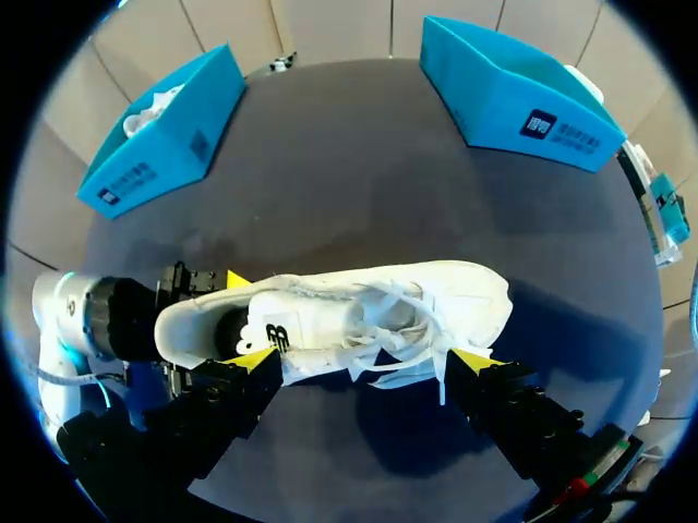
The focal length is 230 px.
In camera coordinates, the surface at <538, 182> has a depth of 26.5 cm.
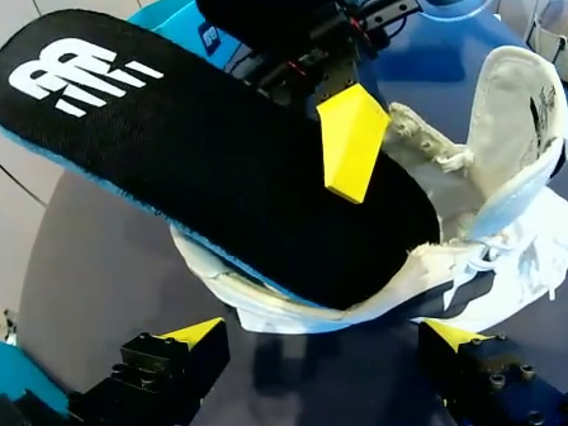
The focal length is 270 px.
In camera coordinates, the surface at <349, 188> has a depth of 9.1 cm.
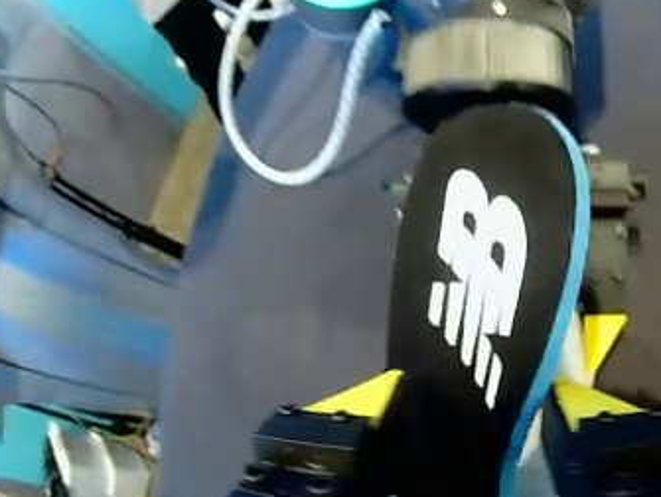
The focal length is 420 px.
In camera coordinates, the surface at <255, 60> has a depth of 54.1 cm.
